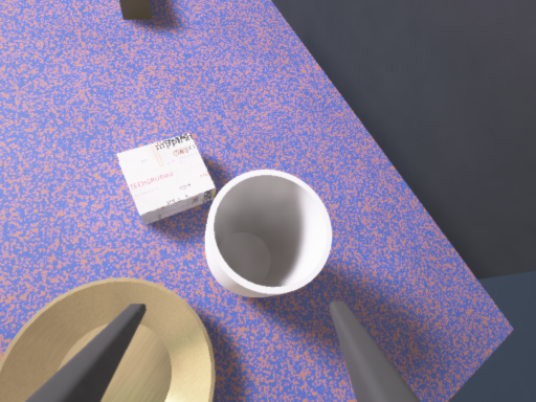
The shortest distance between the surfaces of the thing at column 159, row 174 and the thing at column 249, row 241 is 3.1 cm.
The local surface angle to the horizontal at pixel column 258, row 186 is 89 deg.
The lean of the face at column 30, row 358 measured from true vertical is 55 deg.
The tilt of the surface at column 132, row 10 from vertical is 0 deg.
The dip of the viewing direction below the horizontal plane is 66 deg.
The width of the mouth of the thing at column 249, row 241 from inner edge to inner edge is 7.4 cm.
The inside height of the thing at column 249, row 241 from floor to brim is 11.3 cm.
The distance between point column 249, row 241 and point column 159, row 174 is 10.4 cm.
